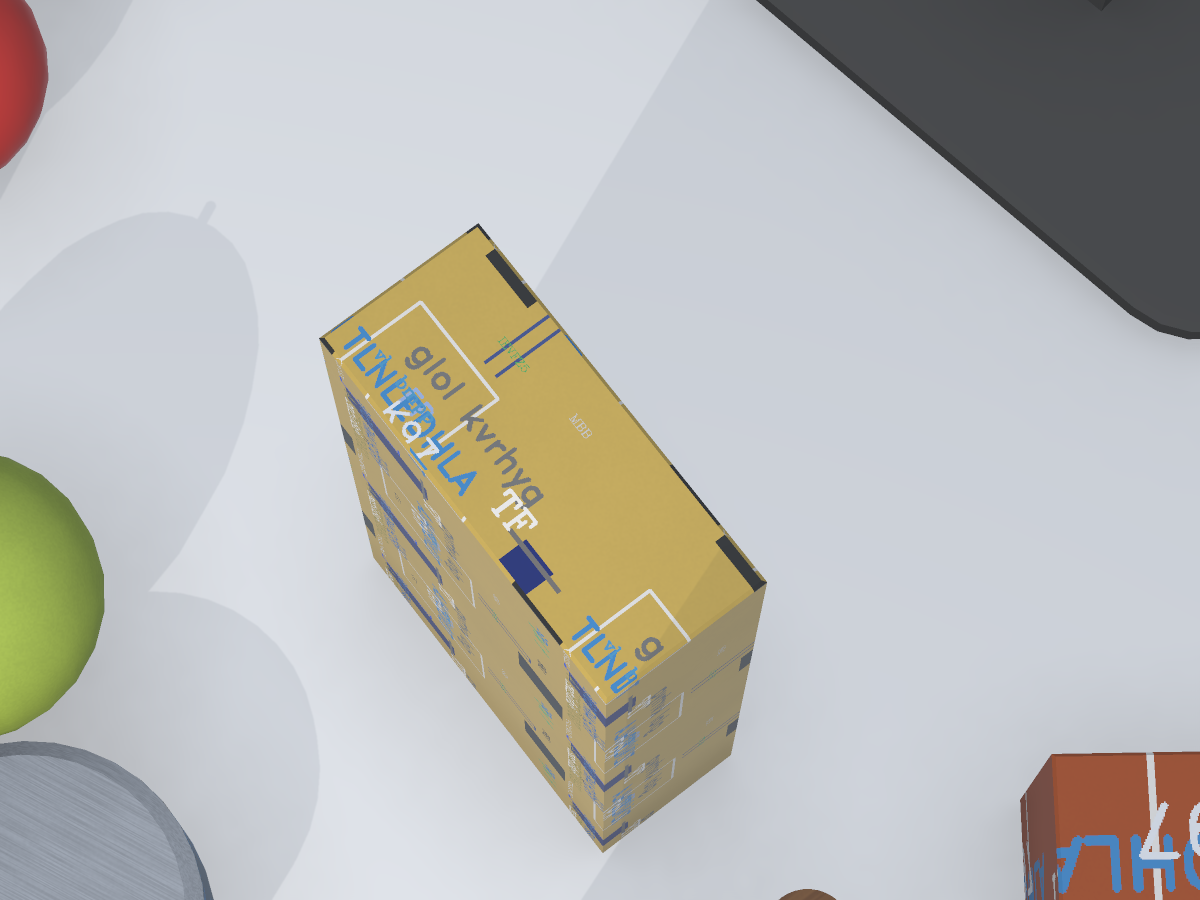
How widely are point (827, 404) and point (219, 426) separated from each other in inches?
5.99

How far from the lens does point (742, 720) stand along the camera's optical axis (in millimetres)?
859

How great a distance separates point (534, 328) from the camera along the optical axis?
693 mm

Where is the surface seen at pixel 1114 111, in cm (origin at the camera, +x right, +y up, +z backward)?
(13.0, 8.6, -89.1)

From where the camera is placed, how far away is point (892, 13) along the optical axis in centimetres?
89.8

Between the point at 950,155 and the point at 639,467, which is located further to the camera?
the point at 950,155

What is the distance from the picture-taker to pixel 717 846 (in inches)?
33.47

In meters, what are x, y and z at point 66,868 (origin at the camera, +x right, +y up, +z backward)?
(-0.123, -0.097, -0.813)

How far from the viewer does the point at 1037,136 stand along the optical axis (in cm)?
88.9

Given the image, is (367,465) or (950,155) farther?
(950,155)

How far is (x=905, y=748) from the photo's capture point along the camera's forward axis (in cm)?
85.7

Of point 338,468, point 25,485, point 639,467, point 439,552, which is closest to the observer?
point 639,467

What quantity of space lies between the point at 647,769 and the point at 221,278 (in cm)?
18.9

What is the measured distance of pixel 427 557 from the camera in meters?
0.77

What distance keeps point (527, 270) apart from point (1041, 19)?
146 millimetres

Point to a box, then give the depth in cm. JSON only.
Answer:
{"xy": [544, 536], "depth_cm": 68.2}

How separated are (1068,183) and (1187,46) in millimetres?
49

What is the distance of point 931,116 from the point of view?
2.920ft
